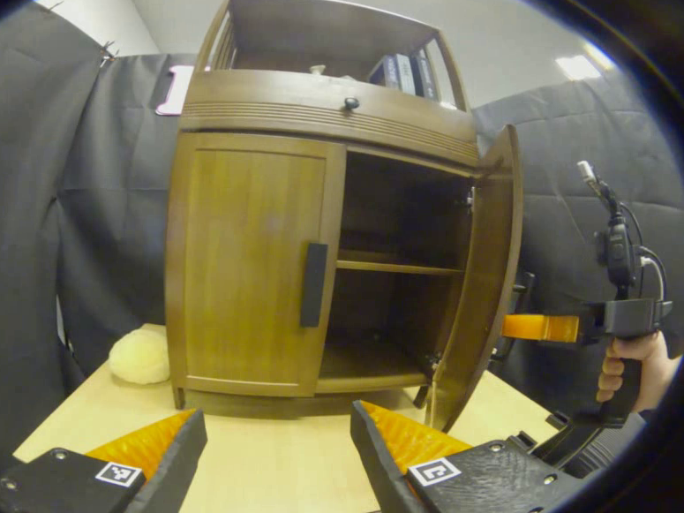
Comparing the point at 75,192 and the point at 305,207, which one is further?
the point at 75,192

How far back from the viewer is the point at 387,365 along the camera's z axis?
2.179 ft

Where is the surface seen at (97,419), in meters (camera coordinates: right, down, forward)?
(-0.476, 0.392, 0.318)

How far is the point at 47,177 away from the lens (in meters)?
0.51

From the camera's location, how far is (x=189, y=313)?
1.410 feet

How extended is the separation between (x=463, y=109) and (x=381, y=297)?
0.68 m

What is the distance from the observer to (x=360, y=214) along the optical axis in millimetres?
837

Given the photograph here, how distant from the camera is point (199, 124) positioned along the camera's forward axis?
393mm

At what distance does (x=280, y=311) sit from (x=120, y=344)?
454mm

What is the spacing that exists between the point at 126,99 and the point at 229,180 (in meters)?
0.94

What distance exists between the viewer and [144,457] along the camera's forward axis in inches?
2.51

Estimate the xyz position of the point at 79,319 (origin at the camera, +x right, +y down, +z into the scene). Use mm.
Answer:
(-982, 271, 704)

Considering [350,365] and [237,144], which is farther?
[350,365]

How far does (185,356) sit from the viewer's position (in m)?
0.44

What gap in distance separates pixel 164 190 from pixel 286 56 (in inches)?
27.56

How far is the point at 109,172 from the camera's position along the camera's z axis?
72.7 cm

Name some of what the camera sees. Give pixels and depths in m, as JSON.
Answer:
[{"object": "light wood worktop", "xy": [259, 460], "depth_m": 0.382}]

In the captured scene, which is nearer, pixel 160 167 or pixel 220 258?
pixel 220 258
